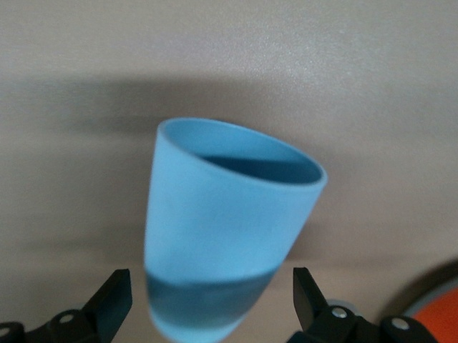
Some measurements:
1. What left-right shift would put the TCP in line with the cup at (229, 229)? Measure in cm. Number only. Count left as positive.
-1.0
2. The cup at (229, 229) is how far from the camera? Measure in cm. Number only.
10.2
